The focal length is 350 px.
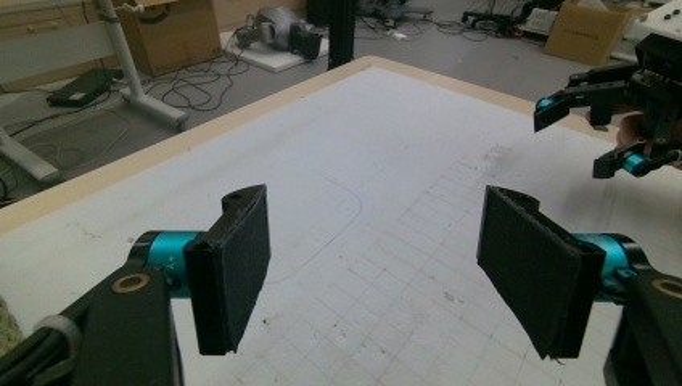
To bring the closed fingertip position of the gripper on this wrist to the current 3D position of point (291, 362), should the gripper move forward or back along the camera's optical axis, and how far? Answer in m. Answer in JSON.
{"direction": "forward", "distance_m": 0.124}

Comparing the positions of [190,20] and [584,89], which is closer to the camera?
[584,89]

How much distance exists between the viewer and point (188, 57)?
227.4 cm

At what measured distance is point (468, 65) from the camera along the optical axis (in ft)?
8.317

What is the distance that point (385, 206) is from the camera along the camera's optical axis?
363 millimetres

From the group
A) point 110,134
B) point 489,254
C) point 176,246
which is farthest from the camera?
point 110,134

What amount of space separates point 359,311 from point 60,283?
0.240 m

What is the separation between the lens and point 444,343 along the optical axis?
0.252 meters

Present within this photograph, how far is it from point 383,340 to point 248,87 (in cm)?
206.2

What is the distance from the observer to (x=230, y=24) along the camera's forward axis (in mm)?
2673

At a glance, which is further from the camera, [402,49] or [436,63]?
[402,49]

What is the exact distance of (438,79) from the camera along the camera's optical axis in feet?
2.177

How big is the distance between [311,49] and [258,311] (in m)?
2.366

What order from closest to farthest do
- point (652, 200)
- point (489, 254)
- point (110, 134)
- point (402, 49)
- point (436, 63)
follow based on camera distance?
point (489, 254) < point (652, 200) < point (110, 134) < point (436, 63) < point (402, 49)

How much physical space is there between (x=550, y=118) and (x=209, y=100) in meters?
1.887

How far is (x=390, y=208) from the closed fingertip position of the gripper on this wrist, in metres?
0.252

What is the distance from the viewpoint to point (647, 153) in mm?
284

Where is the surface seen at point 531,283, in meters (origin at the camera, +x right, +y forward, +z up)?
(0.043, 0.079, -0.021)

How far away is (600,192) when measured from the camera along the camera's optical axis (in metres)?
0.396

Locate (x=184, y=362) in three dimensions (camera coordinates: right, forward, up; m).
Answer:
(-0.106, 0.234, -0.114)

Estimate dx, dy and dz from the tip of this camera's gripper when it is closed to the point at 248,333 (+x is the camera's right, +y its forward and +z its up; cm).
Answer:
(-7.7, 13.8, -9.4)

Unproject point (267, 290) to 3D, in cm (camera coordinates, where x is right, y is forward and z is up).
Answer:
(-5.9, 28.0, -7.8)

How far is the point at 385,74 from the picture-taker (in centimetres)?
64.0

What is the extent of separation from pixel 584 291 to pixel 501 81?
258.1cm

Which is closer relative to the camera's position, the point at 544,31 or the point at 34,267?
the point at 34,267

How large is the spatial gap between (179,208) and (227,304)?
31.1 cm

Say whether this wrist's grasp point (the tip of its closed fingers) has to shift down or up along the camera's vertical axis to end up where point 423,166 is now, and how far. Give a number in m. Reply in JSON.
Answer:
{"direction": "up", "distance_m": 0.040}
